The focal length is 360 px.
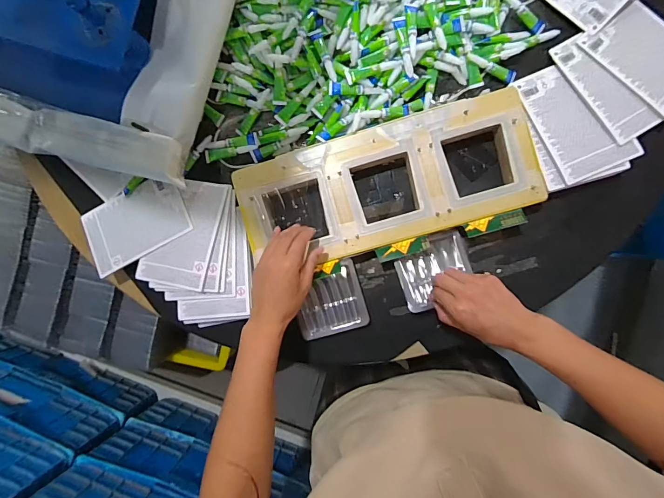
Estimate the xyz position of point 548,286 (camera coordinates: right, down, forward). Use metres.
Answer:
(0.321, 0.056, 0.538)

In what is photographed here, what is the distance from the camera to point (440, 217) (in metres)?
0.517

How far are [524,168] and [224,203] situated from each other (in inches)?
17.40

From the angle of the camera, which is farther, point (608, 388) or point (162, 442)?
point (162, 442)

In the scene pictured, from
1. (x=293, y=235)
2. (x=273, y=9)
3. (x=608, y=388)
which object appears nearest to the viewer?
(x=608, y=388)

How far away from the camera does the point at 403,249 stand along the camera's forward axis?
20.45 inches

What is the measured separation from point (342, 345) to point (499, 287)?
0.792 ft

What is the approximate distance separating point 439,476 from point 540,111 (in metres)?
0.489

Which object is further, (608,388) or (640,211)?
(640,211)

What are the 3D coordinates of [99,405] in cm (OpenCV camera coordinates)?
(-43.6, 29.3, 68.0)

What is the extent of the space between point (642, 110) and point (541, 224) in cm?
19.9

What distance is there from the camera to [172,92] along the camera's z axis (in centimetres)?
50.1

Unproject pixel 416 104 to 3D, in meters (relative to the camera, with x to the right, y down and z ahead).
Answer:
(0.128, -0.218, 0.548)

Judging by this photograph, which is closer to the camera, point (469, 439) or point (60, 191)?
point (469, 439)

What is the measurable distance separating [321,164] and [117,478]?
553 millimetres

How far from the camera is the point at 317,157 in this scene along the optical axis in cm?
52.9

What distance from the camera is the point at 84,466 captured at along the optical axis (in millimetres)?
538

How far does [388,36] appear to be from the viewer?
52.8 centimetres

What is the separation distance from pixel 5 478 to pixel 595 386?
724mm

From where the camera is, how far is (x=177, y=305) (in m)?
0.562

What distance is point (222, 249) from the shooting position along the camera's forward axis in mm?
555

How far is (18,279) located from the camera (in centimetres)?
73.8

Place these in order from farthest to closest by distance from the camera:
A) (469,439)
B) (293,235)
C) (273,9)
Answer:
(273,9)
(293,235)
(469,439)
